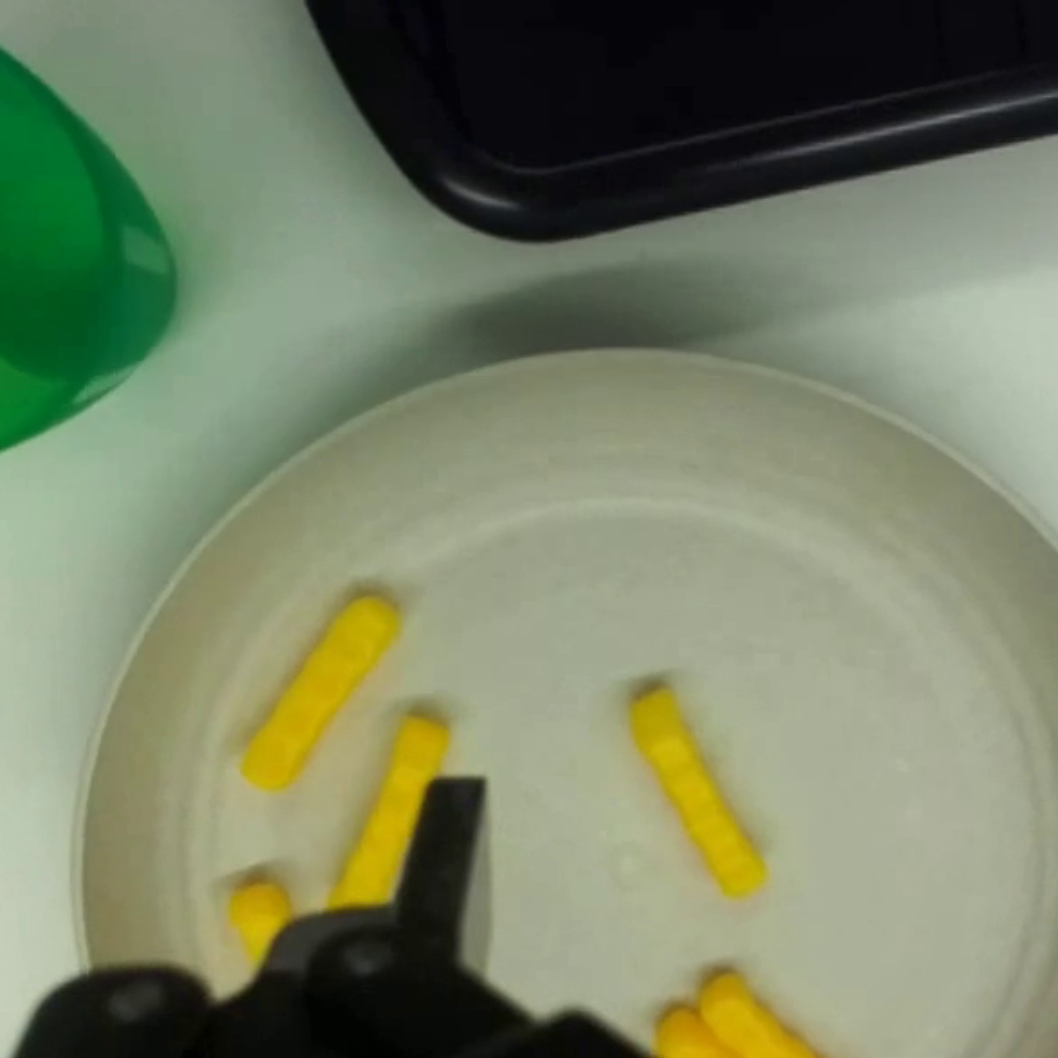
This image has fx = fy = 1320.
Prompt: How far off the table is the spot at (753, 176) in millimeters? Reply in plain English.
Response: It's 26 millimeters up.

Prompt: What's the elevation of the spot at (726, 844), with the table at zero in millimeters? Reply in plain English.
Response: It's 17 millimeters up.

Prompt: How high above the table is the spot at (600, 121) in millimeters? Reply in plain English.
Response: It's 0 millimeters up.

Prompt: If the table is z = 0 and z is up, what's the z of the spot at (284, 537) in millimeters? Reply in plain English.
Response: Its height is 20 millimeters.

